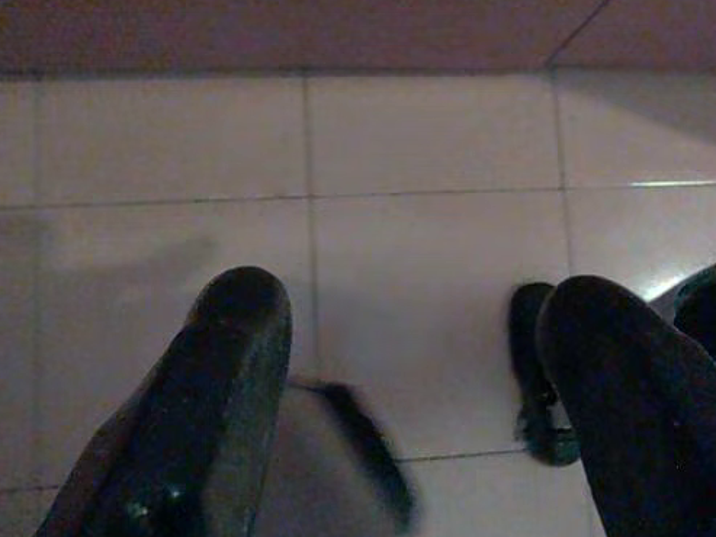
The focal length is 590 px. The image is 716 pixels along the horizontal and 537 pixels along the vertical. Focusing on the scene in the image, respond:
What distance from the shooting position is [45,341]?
607 mm

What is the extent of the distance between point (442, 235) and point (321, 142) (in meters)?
0.164

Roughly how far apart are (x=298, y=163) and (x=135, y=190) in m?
0.172

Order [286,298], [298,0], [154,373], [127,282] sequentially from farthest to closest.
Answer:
1. [127,282]
2. [298,0]
3. [286,298]
4. [154,373]

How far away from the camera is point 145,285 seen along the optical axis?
61.5cm

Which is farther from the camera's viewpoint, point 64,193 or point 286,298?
point 64,193

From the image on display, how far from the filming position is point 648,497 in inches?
2.68

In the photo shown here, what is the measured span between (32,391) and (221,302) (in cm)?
61.4

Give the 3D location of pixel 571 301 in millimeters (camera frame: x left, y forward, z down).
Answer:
(-34, 93, 5)

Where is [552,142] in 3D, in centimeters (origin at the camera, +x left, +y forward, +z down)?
(-21.6, 64.3, -14.0)

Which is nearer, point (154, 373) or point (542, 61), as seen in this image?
point (154, 373)

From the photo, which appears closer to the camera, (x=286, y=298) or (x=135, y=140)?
(x=286, y=298)

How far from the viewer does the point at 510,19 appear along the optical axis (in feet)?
1.767

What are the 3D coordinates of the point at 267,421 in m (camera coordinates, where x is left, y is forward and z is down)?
(0.013, 0.086, 0.022)

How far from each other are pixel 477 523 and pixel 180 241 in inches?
17.00

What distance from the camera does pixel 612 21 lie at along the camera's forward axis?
54.4cm

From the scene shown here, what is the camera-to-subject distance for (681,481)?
62mm

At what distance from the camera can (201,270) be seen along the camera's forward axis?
618 millimetres

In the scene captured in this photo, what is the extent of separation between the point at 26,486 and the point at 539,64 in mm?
696

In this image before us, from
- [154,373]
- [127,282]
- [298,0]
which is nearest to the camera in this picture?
[154,373]

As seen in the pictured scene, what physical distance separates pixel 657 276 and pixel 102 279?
1.966 feet

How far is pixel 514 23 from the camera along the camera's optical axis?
549 mm

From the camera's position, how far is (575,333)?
89 millimetres
